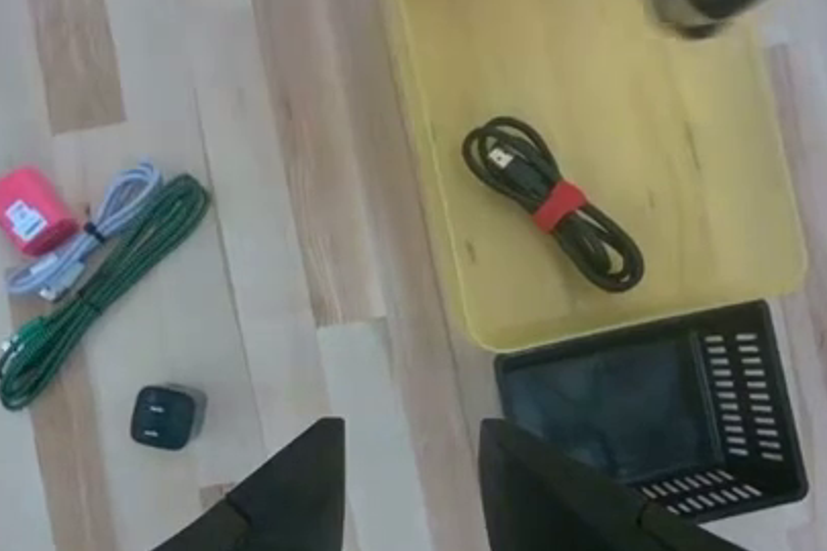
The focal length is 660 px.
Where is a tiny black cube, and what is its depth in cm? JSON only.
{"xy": [170, 405], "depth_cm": 35.6}
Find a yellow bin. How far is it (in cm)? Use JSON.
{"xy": [527, 39], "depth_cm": 41.1}
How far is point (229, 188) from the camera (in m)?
0.402
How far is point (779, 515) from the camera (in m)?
0.409
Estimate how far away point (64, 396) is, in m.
0.395
